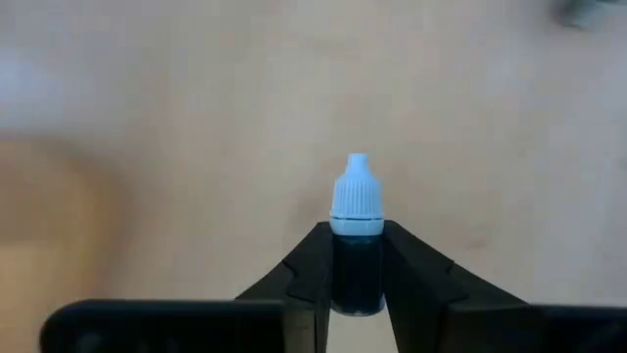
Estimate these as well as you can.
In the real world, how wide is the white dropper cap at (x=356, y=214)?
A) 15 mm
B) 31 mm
A
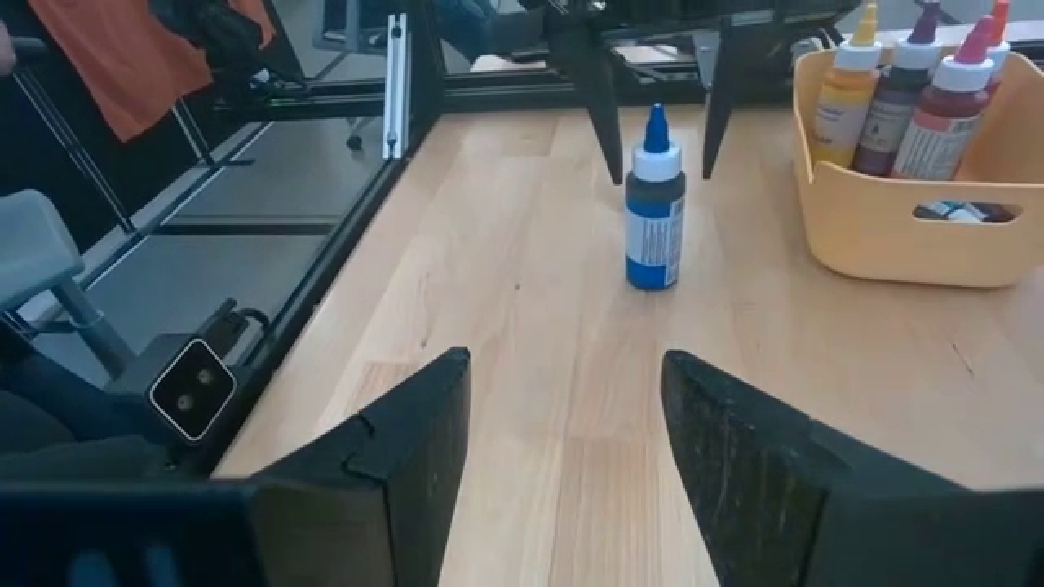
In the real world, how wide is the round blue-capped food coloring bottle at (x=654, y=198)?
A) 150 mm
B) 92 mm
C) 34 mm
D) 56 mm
C
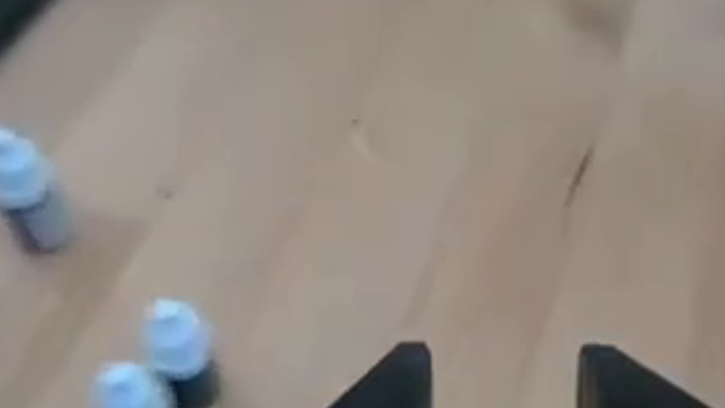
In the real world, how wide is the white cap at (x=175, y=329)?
17 mm
